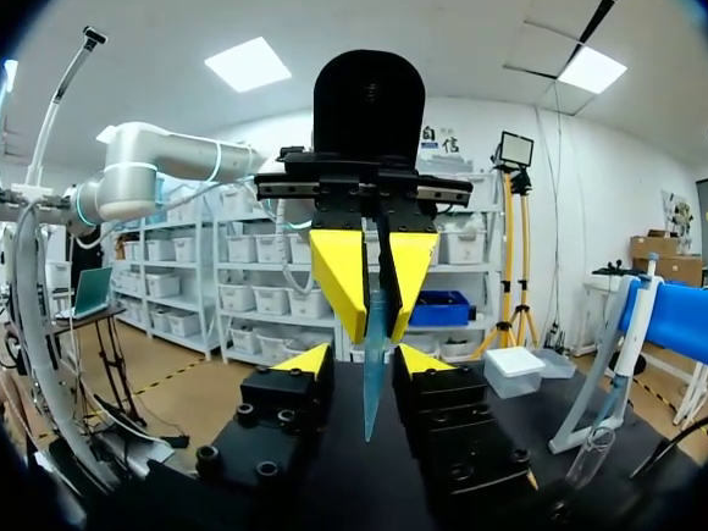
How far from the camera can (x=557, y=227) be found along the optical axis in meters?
1.93

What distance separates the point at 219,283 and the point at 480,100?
3.13 meters

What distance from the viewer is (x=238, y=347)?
2171 mm

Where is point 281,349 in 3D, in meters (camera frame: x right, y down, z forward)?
(-0.591, 0.684, 1.958)

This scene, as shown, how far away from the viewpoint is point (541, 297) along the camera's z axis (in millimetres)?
2000

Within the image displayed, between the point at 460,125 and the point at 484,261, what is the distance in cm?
135.3

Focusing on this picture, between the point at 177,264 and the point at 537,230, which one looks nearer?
the point at 537,230

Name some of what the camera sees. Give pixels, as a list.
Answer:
- test tube (371, 396)

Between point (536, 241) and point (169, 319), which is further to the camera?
point (169, 319)

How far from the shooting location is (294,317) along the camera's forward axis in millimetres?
1958

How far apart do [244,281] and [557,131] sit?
3.80 meters

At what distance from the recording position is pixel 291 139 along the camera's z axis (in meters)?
2.46

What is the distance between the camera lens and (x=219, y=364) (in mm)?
2086

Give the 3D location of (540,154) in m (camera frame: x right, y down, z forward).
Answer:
(1.886, -1.112, 1.932)

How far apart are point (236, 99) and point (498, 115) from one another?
2.75m

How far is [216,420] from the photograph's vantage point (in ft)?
4.18

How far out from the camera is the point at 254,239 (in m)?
2.10

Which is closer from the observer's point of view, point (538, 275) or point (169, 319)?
point (538, 275)
